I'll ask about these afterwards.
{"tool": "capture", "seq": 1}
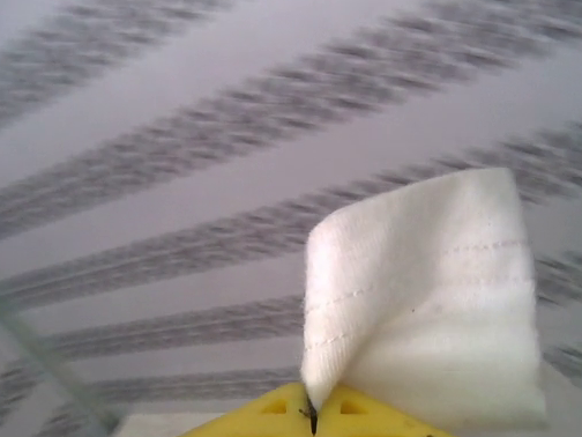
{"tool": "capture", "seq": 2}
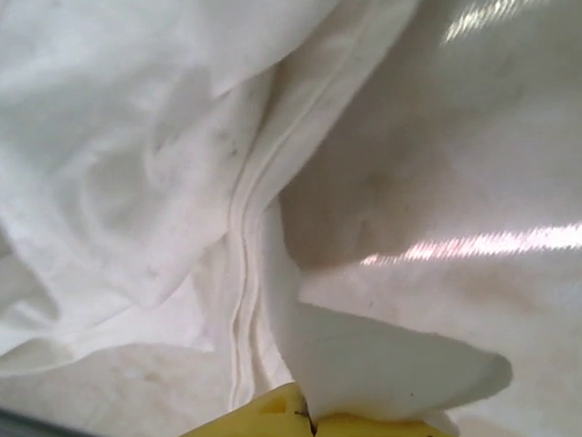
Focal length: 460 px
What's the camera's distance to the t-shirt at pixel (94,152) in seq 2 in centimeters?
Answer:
16.0 centimetres.
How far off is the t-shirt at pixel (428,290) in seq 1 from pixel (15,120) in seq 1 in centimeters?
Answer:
62.8 centimetres.
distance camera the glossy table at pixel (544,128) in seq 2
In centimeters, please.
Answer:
11.6 centimetres.
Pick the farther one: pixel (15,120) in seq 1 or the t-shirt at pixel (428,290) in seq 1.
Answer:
Pixel (15,120) in seq 1.
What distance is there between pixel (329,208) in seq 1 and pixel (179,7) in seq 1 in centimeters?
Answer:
24.7 centimetres.
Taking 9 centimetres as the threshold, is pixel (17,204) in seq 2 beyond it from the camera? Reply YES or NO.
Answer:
YES.
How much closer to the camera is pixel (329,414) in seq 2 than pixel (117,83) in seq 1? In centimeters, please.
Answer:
43.0 centimetres.
